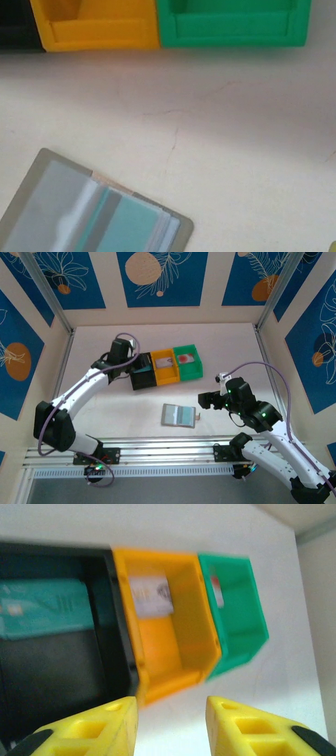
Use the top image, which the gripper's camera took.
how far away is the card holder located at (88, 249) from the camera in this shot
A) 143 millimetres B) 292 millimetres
B
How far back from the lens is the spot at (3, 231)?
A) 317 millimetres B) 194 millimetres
A
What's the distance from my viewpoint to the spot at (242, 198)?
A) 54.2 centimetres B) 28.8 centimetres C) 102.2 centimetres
B
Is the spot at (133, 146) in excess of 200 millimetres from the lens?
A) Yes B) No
A
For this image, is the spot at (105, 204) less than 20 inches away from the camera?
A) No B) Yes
B
